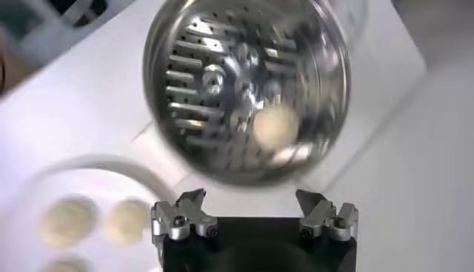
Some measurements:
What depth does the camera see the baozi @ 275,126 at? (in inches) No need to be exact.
Approximately 16 in.

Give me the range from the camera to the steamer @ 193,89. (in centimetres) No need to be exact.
The camera is 38 cm from the steamer @ 193,89.

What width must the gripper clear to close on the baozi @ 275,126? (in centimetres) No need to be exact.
Probably around 8 cm.

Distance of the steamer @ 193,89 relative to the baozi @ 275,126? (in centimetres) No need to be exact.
My estimate is 15 cm.

